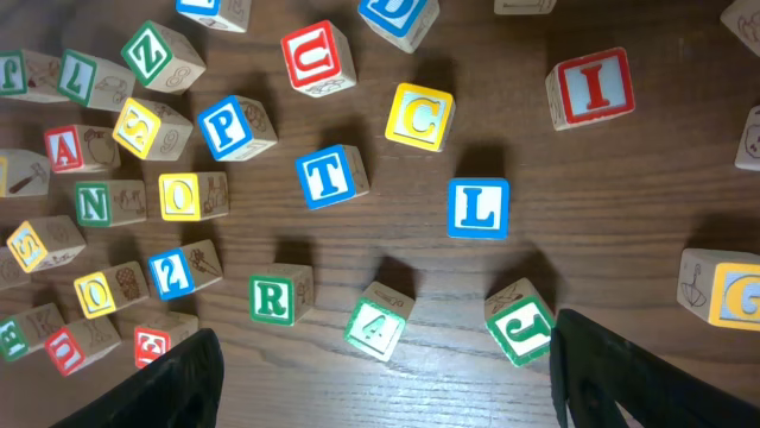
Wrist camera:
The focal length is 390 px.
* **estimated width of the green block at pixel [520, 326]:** 1.2 inches.
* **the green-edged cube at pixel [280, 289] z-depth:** 9.1 inches.
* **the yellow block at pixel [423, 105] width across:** 1.2 inches.
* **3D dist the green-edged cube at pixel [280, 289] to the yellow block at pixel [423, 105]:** 5.3 inches.
